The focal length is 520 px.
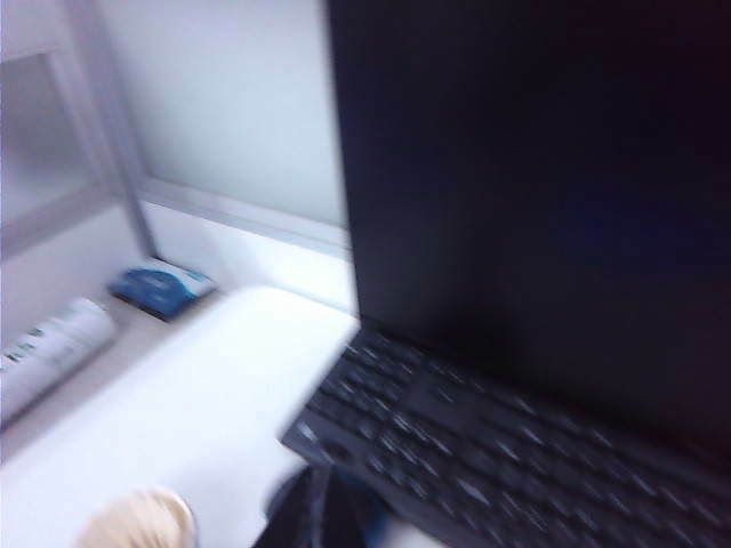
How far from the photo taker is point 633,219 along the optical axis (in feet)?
0.908

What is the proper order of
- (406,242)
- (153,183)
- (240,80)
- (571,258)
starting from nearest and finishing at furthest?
(571,258)
(406,242)
(240,80)
(153,183)

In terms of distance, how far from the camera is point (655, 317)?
299mm

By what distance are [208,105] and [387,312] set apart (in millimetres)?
328

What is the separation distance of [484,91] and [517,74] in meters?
0.020

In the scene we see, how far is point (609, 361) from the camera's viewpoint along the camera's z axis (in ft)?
1.095

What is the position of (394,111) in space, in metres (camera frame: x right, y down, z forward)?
(0.014, -0.099, 0.319)

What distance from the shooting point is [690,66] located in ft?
0.737

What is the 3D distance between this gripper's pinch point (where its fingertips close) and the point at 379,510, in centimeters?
32.3

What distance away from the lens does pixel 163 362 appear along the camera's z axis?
1.857 feet

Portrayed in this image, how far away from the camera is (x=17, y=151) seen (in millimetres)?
622

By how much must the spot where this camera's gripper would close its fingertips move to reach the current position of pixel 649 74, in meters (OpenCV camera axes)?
(0.134, -0.126, 0.139)

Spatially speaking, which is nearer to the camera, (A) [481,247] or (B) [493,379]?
(A) [481,247]

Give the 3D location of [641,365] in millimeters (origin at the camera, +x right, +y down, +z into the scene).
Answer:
(166, 58, 322)

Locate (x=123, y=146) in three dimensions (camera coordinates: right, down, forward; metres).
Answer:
(-0.329, -0.167, 0.692)

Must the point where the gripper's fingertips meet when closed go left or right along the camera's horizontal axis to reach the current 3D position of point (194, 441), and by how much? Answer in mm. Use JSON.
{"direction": "left", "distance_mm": 153}

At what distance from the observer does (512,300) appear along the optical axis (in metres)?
0.352

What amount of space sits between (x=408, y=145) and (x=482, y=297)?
118 millimetres

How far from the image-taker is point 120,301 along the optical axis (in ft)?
2.469

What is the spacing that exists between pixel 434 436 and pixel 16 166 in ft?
1.911

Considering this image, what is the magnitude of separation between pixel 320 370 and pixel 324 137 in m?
0.237

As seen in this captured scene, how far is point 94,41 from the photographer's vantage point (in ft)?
2.005

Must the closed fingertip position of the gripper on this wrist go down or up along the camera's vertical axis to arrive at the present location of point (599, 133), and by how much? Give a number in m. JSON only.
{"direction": "up", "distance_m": 0.107}

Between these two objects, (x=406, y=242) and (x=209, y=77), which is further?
(x=209, y=77)

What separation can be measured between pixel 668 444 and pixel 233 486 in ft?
1.112

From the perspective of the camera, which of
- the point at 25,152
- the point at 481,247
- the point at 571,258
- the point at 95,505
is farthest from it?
the point at 25,152
